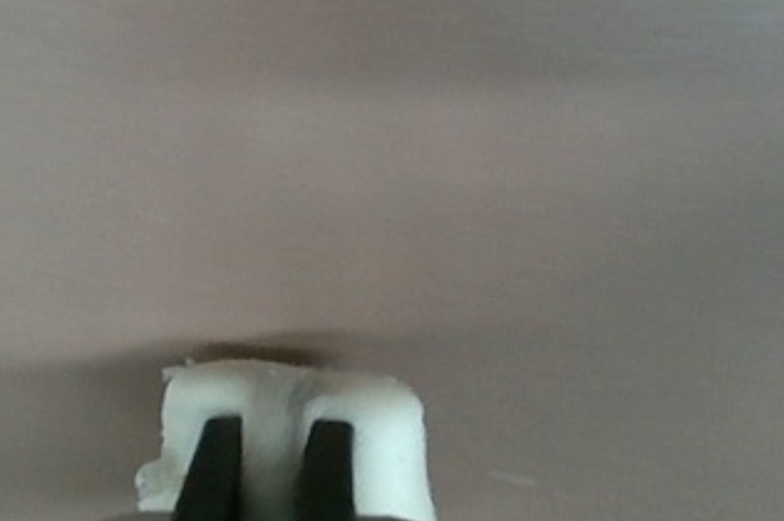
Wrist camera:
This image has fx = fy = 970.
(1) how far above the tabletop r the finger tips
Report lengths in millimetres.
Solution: 21 millimetres.
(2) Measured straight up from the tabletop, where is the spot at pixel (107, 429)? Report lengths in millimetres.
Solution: 0 millimetres.
